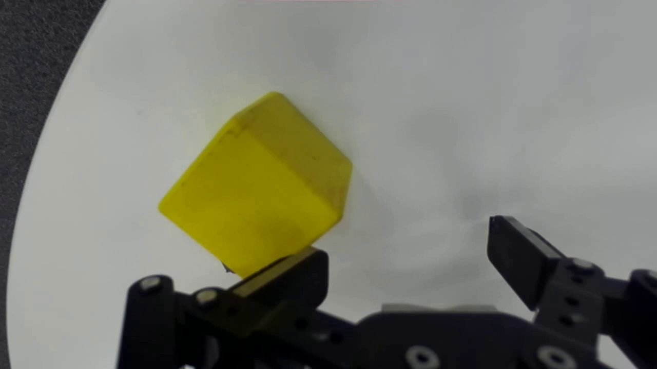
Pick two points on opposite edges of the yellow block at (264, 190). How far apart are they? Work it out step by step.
Actual span ≈ 6.8 cm
Opposite edges: (207, 250), (322, 133)
Apparent span = √((322 - 207)² + (250 - 133)²) = 164 px
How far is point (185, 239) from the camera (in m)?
0.196
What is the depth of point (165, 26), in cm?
15.0
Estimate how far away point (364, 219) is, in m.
0.174
